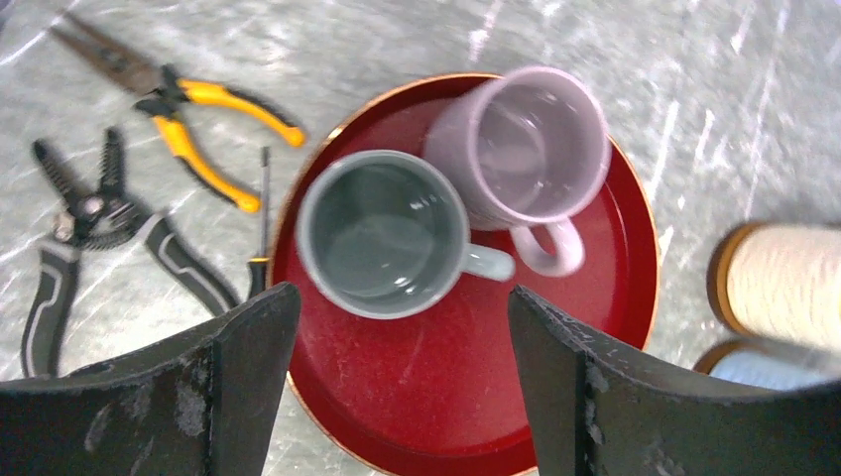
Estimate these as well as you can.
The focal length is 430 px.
Q1. For the mauve cup at (518, 143), what's the left/right correction for the gripper?
A1. 8.0 cm right

Q2. Want to know: the grey-green cup at (387, 252) or the red tray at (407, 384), nearer the gripper tips?
A2. the grey-green cup

Q3. What's the forward offset of the mauve cup at (518, 143) from the fingertips along the tool axis?
A3. 18.5 cm

